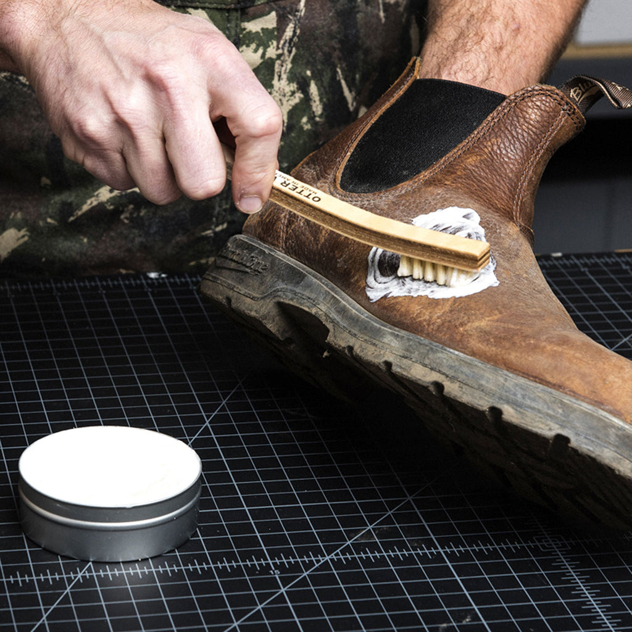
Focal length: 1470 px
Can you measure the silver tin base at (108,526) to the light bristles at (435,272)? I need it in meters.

0.214 metres

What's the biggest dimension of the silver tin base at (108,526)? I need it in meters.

0.078 metres

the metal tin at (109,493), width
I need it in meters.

0.081 metres

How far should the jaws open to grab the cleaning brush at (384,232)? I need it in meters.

0.015 metres

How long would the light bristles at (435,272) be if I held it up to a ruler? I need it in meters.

0.039 metres

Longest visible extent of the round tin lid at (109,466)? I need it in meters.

0.083 metres

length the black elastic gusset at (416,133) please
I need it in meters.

0.093 metres

